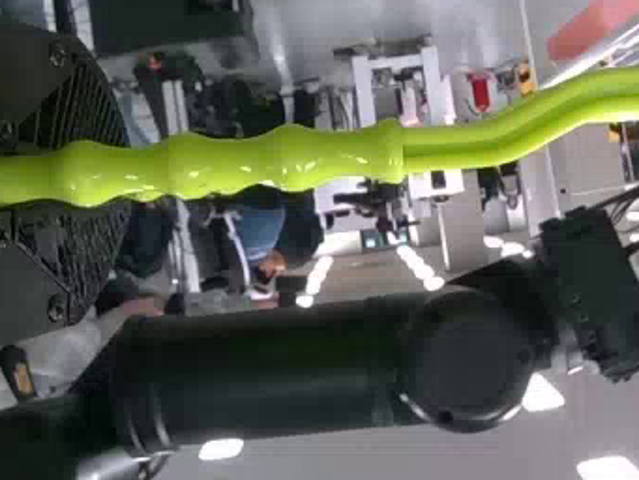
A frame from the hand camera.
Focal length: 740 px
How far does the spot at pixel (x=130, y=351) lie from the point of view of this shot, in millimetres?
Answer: About 438mm.
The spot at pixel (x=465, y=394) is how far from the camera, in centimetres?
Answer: 39.7cm.
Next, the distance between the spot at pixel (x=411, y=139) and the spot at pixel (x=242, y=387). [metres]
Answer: It comes to 0.293m.
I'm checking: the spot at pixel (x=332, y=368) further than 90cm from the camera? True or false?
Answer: False.
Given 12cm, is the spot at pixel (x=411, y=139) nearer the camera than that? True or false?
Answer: False.
